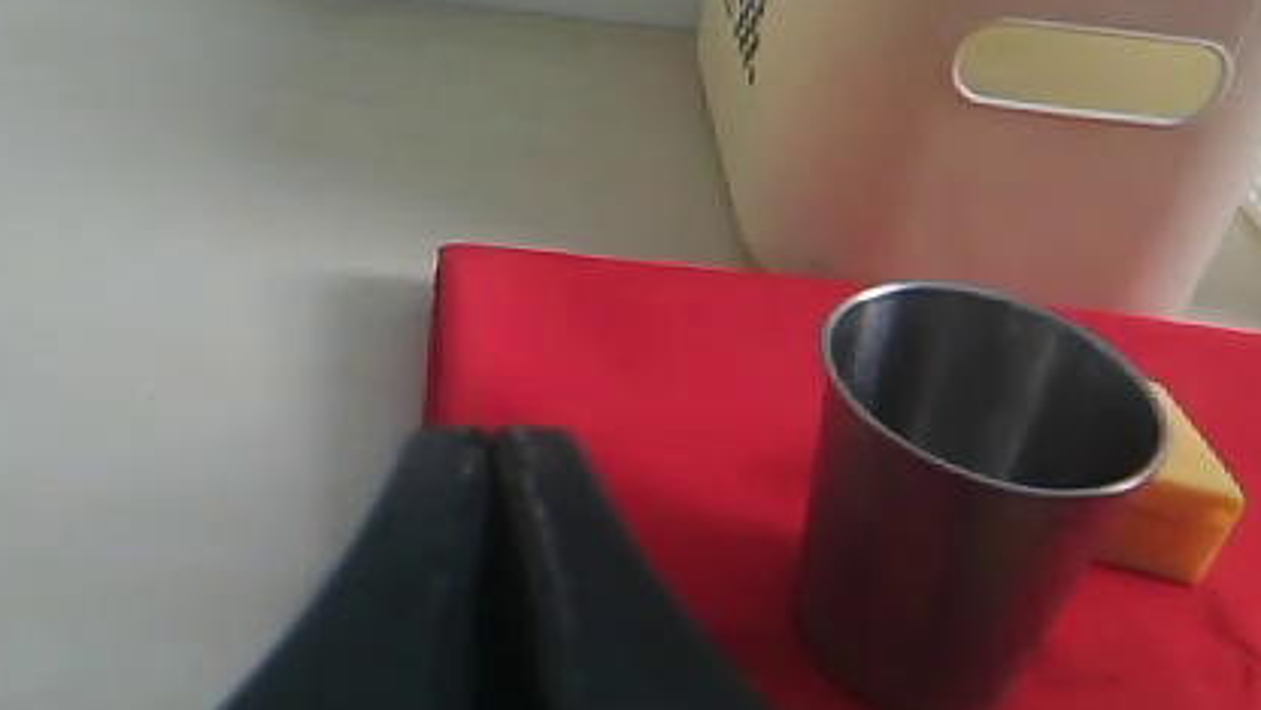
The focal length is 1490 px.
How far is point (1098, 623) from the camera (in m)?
0.380
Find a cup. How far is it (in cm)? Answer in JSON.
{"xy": [989, 432], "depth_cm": 36.5}
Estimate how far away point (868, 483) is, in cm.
32.7
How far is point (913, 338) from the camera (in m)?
0.365
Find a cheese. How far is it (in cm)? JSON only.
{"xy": [1171, 532], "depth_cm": 39.0}
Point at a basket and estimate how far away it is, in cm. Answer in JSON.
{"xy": [1016, 10], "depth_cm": 44.0}
